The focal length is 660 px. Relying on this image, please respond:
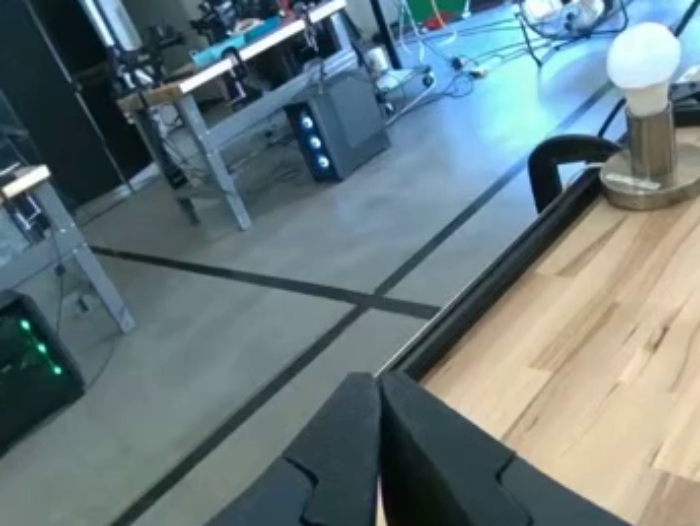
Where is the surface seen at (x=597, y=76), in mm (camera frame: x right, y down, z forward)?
(1374, -1037, 3774)

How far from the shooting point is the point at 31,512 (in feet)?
6.702

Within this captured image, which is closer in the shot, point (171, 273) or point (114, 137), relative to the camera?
point (171, 273)

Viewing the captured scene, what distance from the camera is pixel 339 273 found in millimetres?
2807

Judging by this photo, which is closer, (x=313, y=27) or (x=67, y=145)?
(x=313, y=27)

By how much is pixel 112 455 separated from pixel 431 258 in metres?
1.386

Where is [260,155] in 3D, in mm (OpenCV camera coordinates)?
(-677, -802, 4956)

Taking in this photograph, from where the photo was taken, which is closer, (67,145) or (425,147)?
(425,147)

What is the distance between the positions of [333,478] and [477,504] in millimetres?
15

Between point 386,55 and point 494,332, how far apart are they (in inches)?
176.60

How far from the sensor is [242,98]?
3765mm

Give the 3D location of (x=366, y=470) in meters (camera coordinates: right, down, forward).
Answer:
(0.002, 0.023, 0.071)

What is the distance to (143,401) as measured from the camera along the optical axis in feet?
7.983

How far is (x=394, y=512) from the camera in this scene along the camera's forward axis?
9.0 centimetres

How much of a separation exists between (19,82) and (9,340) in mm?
2727

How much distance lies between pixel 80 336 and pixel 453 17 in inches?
148.31

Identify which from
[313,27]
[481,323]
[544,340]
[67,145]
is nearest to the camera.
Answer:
[544,340]

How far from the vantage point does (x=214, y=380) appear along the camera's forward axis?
7.849 ft

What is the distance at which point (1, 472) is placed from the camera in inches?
91.33

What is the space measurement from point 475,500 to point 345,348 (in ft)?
7.272

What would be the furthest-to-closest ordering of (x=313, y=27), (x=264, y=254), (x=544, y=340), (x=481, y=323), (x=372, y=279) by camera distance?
1. (x=313, y=27)
2. (x=264, y=254)
3. (x=372, y=279)
4. (x=481, y=323)
5. (x=544, y=340)

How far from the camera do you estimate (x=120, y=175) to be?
500.3 centimetres

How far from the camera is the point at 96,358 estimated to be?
2909 millimetres
